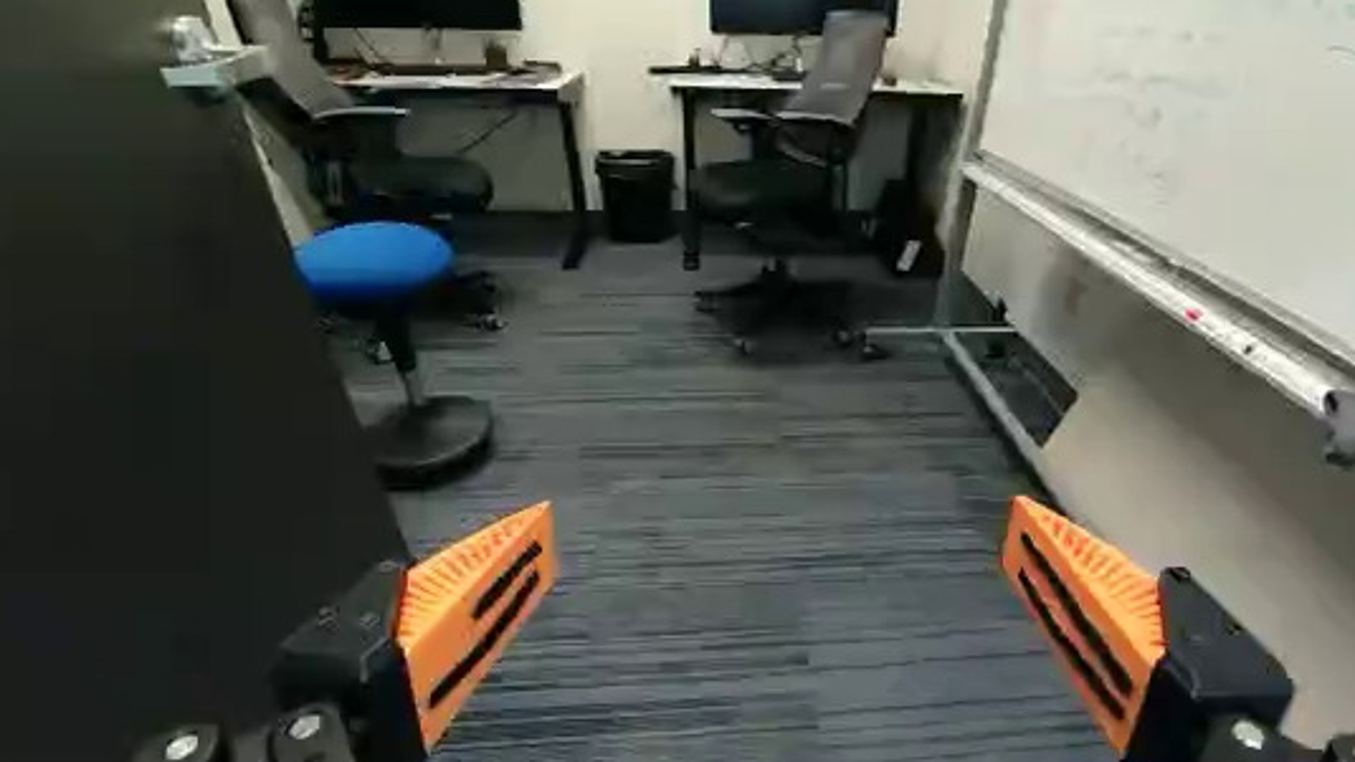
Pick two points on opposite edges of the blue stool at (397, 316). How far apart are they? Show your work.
Actual size ≈ 59.5 cm
Opposite edges: (361, 223), (456, 466)
Apparent size = √((456 - 361)² + (466 - 223)²) = 261 px
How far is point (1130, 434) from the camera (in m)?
1.29
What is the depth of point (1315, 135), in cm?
75.8
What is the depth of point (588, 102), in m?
2.92
